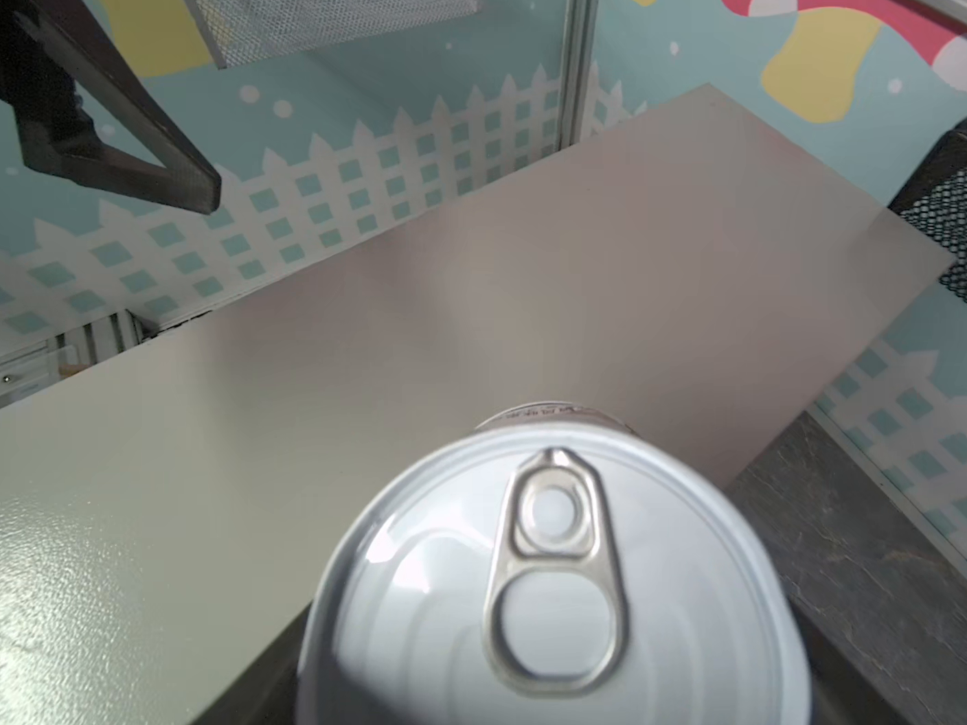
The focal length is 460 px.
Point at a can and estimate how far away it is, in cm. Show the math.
Pixel: (553, 615)
Edge pixels: (317, 592), (781, 592)
Size in pixels = 781 - 317 = 464 px
True size ≈ 6.8 cm
Depth = focal length * true size / size in pixels = 460 * 6.8 / 464 = 6.7 cm
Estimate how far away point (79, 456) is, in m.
0.19
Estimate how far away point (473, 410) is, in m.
0.21
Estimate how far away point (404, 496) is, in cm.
7.1
